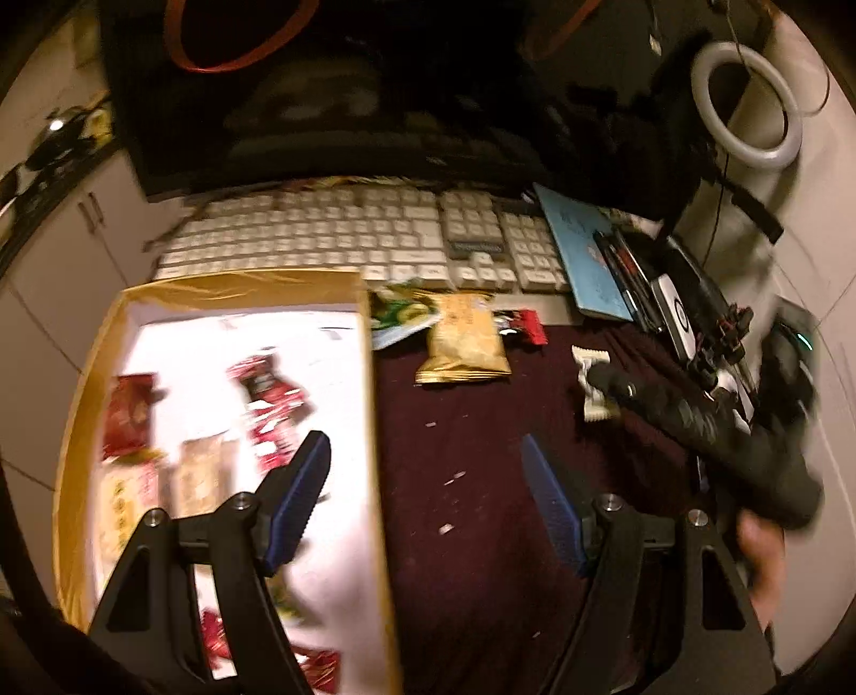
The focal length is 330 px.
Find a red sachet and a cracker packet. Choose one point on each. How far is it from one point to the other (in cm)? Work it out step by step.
Red sachet: at (274, 399), depth ≈ 19.1 cm
Cracker packet: at (465, 346), depth ≈ 22.9 cm
Offset in the image plane ≈ 12.7 cm
Depth offset = 22.9 - 19.1 = 3.8 cm
Total distance = √(offset in the image plane² + depth offset²) = √(12.7² + 3.8²) = 13.3 cm
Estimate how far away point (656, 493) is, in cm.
20.2
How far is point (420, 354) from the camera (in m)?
0.25
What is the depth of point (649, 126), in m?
0.23
